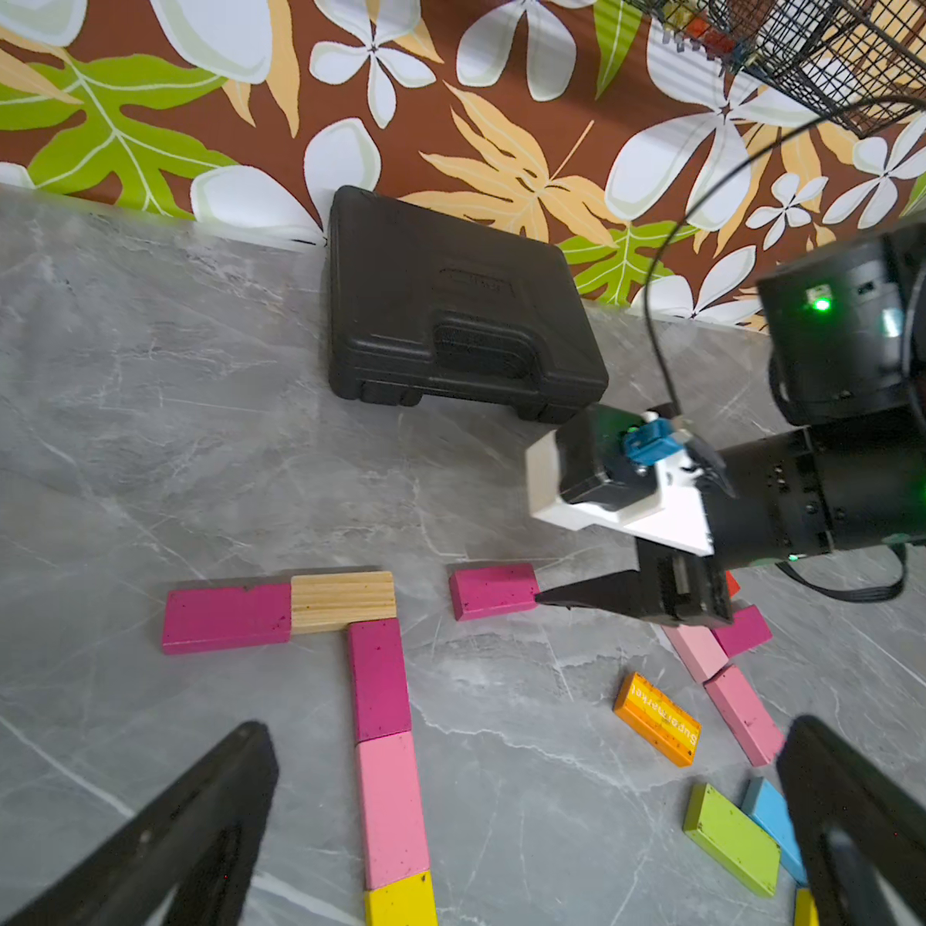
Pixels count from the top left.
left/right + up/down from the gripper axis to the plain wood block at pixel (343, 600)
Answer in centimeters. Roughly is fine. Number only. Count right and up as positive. [-11, -12]
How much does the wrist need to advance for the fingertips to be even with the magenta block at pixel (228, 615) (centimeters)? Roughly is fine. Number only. 15
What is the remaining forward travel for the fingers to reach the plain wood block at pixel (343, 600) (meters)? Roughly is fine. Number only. 0.18
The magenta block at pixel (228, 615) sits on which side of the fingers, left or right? left
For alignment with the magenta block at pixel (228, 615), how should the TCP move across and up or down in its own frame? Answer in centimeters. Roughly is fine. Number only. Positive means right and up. [-16, -11]
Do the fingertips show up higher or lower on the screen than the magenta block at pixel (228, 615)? lower
